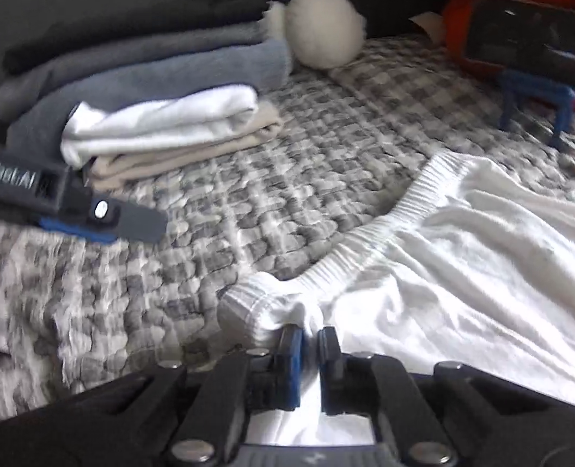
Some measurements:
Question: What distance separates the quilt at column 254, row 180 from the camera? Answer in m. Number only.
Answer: 0.324

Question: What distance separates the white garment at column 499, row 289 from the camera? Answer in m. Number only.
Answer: 0.183

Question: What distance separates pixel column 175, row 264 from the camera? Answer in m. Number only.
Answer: 0.263

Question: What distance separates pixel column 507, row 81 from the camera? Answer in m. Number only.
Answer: 0.300

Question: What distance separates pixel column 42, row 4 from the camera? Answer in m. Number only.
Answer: 0.445

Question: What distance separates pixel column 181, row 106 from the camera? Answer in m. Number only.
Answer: 0.316

